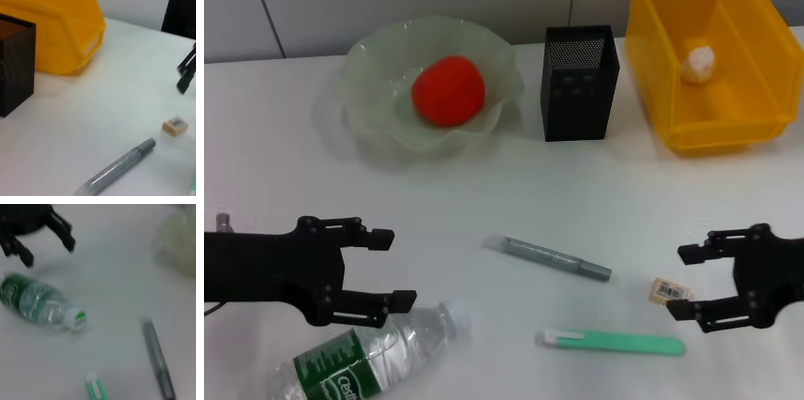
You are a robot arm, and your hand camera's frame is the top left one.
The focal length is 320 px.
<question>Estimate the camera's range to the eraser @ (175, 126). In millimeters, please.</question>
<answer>That's 430 millimeters.</answer>
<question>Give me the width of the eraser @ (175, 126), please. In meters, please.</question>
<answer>Maybe 0.027 meters.</answer>
